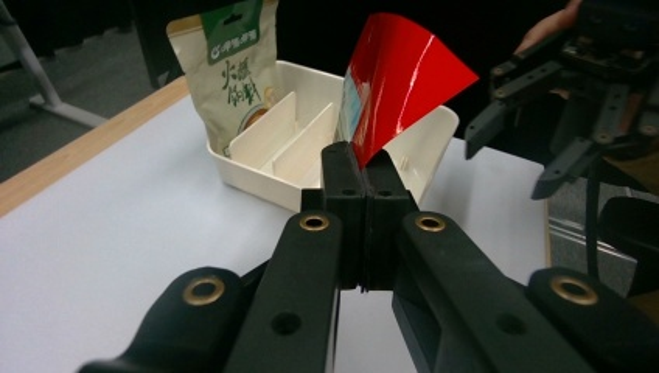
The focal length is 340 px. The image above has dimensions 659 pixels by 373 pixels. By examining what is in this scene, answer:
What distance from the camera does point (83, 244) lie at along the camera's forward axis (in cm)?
31.2

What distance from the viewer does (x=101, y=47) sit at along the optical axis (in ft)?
6.54

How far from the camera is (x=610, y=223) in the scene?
1.230ft

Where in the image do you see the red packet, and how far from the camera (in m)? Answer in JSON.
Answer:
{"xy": [397, 76], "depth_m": 0.101}

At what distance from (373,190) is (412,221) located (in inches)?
0.59

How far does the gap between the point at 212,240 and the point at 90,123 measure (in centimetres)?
149.3

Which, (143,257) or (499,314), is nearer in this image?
(499,314)

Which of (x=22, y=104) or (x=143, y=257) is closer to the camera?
(x=143, y=257)

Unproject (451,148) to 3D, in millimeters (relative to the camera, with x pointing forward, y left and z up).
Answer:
(456, -168, 51)

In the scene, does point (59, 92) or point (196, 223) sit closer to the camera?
point (196, 223)

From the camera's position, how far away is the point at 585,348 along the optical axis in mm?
48

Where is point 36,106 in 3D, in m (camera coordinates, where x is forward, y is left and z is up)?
(1.539, 1.344, 0.366)

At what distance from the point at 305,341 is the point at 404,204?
0.153ft

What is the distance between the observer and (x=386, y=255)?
0.293 ft

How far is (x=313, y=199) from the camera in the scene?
0.10 m

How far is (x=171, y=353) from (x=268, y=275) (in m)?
0.02

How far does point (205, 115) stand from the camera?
0.33 m

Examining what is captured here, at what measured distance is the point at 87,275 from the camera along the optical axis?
11.44 inches
